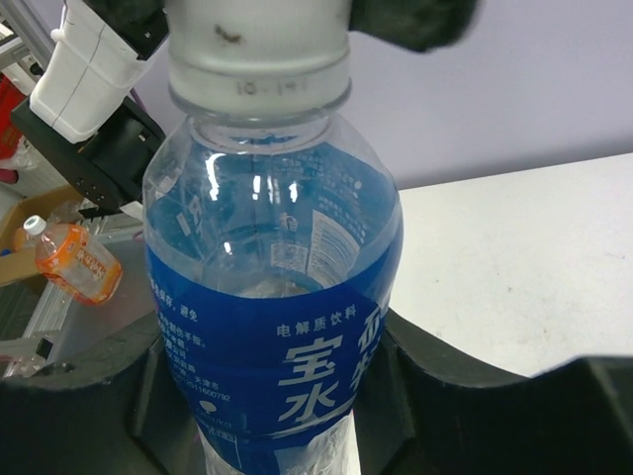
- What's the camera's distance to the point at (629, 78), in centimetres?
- 63.4 centimetres.
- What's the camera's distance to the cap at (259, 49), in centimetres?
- 6.4 centimetres.
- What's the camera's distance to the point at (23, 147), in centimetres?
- 219.2 centimetres.
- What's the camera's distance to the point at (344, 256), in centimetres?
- 7.8 centimetres.
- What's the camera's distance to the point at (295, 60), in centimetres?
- 6.6 centimetres.
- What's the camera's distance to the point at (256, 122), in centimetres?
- 7.1 centimetres.
